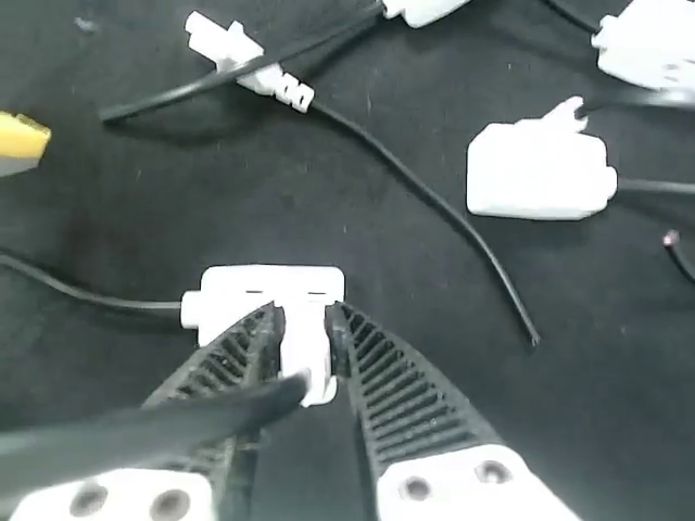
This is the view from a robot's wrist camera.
How far into the scene is the blocky plug at (538, 169), counting from the camera in meters? Round it.
=> Close to 0.18 meters.
What's the straight distance from the blocky plug at (538, 169) over to point (526, 86) in meters? Round it.
=> approx 0.05 meters
What's the range from the camera to point (481, 151) in meters? Round it.
=> Estimated at 0.19 meters.
Is the separation between point (397, 198) and the camera under 0.4 meters? (Y/N)
=> Y
Would point (162, 167) be more than 0.1 meters from the camera in this shot? (Y/N)
=> Y
Tell me if point (526, 86) is nearer to the camera than 0.3 meters. (Y/N)
=> Y
Give me the range from the camera to point (51, 24). (Unit: meters) Round it.
=> 0.20 meters from the camera.
